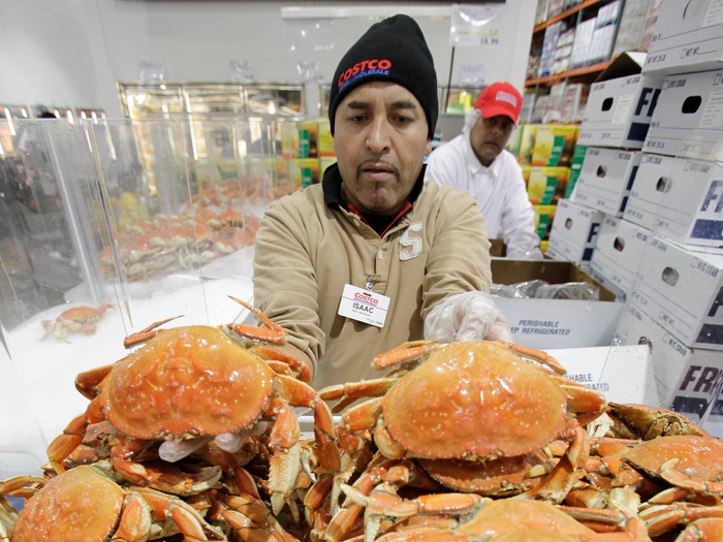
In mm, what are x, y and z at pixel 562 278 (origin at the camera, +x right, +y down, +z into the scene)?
(1535, 55, 2613)

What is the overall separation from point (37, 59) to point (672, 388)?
7476mm

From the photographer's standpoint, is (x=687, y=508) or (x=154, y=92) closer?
(x=687, y=508)

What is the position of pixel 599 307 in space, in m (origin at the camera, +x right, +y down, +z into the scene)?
(1.40, 0.21, 2.01)

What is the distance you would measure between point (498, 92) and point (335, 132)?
7.22 feet

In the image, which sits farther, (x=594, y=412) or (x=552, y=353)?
(x=552, y=353)

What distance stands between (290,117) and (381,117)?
3.18 meters

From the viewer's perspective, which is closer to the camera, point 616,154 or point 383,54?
point 383,54

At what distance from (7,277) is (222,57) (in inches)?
235

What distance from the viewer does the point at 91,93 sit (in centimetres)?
568

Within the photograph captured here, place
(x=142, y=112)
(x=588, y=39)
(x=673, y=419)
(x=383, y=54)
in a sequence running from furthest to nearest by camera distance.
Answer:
1. (x=142, y=112)
2. (x=588, y=39)
3. (x=383, y=54)
4. (x=673, y=419)

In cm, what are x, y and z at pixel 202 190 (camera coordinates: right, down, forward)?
(-152, -77, 327)

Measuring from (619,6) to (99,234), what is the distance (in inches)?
203

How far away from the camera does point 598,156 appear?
96.2 inches

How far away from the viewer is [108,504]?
2.05 ft

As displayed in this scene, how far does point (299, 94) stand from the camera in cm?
558

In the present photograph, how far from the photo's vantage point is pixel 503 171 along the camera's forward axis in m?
3.47

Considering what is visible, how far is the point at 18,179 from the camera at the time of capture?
130 centimetres

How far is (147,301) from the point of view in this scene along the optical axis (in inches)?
80.8

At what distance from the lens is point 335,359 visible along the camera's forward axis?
1.56 m

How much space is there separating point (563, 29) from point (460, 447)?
6381mm

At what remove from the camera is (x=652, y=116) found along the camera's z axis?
2010mm

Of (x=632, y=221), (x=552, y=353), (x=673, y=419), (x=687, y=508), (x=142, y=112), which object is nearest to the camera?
(x=687, y=508)
